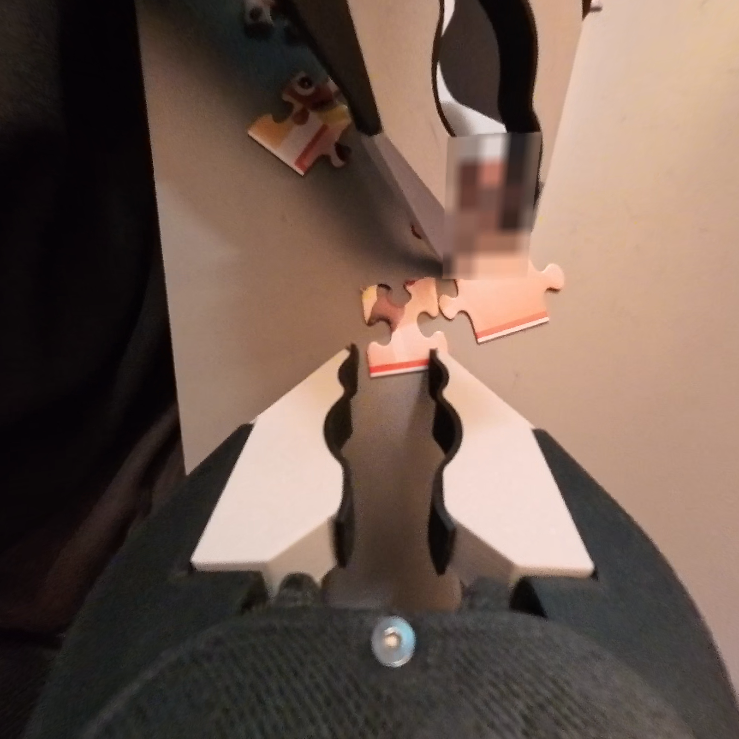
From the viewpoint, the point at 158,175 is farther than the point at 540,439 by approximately 9.1 cm.
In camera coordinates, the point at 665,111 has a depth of 16.3 cm.
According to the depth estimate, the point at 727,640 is 13.4 cm from the camera.
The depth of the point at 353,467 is 15.5 cm.
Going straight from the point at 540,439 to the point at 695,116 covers 18.5 cm.
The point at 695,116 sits 16.2 cm from the camera.
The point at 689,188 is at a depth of 15.8 cm.
